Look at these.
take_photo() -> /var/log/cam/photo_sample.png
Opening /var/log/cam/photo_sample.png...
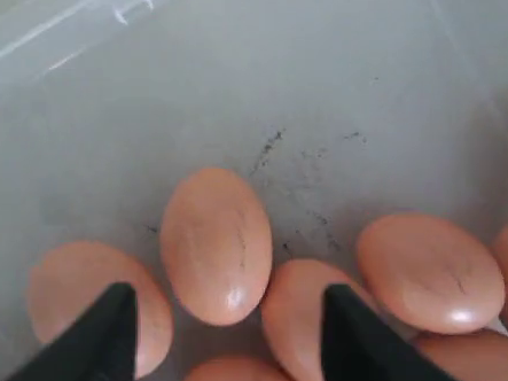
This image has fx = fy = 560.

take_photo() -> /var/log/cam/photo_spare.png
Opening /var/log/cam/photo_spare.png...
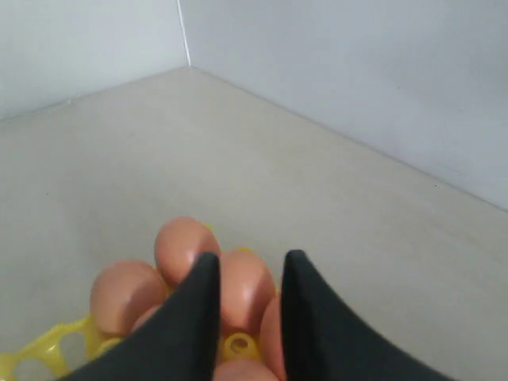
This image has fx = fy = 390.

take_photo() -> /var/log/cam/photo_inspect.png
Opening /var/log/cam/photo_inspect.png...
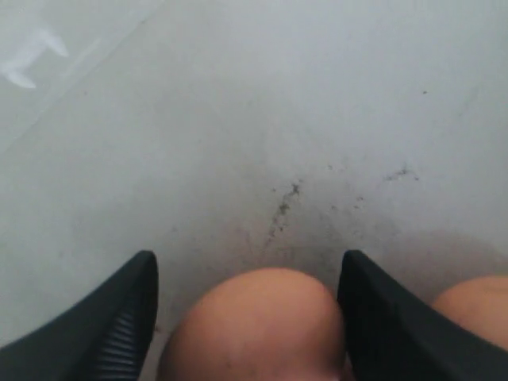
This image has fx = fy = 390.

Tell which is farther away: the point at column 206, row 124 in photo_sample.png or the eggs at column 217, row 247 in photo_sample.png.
point at column 206, row 124 in photo_sample.png
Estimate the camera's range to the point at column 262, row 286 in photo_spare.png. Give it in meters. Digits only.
0.223
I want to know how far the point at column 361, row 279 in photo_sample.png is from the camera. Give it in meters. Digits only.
0.247
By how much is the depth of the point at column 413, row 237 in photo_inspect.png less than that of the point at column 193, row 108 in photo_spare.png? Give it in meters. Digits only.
0.458
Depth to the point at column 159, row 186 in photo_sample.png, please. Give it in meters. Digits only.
0.234
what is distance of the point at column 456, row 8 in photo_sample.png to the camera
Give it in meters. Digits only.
0.248
